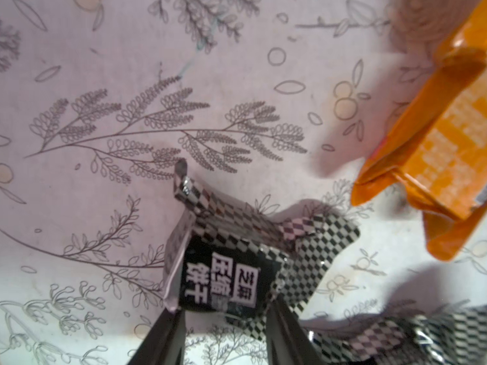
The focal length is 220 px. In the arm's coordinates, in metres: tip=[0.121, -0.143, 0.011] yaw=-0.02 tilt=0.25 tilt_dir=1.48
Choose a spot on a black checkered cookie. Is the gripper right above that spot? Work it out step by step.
Black checkered cookie: pixel (221, 279)
Spot straight below the gripper: (228, 296)
Offset right in the image ≈ -0.002 m
Offset up in the image ≈ 0.023 m
Image right, in the arm's axes = (cos(yaw), sin(yaw)) = (cos(-0.02), sin(-0.02)) = (1.000, -0.020)
Image up, in the arm's axes = (-sin(yaw), cos(yaw)) = (0.020, 1.000)
Move = offset right × image right + offset up × image up = -0.002 × (1.000, -0.020) + 0.023 × (0.020, 1.000) = (-0.002, 0.023) m
Target = tip + move = (0.121, -0.143) + (-0.002, 0.023) = (0.119, -0.120) m
Length of the move = √((-0.002)² + 0.023²) = 0.023 m
Lined up (within 0.02 m)? 0.023 ≥ 0.02, so no
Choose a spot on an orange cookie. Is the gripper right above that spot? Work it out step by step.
Orange cookie: pixel (463, 128)
Spot straight below the gripper: (228, 296)
Offset right in the image ≈ 0.070 m
Offset up in the image ≈ 0.069 m
Image right, in the arm's axes = (cos(yaw), sin(yaw)) = (cos(-0.02), sin(-0.02)) = (1.000, -0.020)
Image up, in the arm's axes = (-sin(yaw), cos(yaw)) = (0.020, 1.000)
Move = offset right × image right + offset up × image up = 0.070 × (1.000, -0.020) + 0.069 × (0.020, 1.000) = (0.071, 0.068) m
Target = tip + move = (0.121, -0.143) + (0.071, 0.068) = (0.192, -0.075) m
Length of the move = √(0.071² + 0.068²) = 0.098 m
Lined up (within 0.02 m)? 0.098 ≥ 0.02, so no
